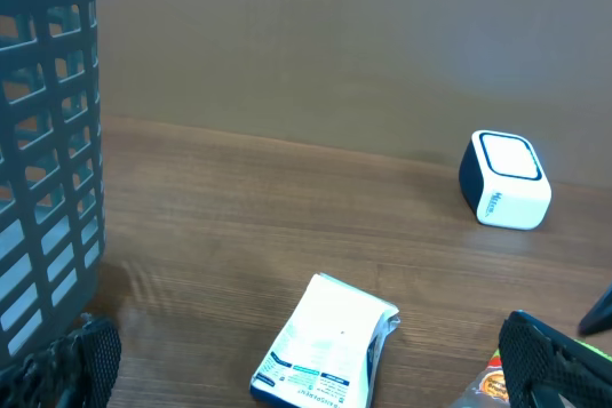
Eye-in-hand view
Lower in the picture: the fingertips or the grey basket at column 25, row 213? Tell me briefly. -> In the picture, the fingertips appear lower than the grey basket at column 25, row 213.
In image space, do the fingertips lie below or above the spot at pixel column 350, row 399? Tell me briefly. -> The fingertips appear above the spot at pixel column 350, row 399 in the photo.
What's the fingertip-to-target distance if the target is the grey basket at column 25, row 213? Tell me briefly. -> My estimate: 17.5 cm.
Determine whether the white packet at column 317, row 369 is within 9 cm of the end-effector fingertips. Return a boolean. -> False
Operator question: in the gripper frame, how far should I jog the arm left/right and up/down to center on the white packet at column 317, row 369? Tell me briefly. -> Move 0.4 cm right and 13.9 cm down.
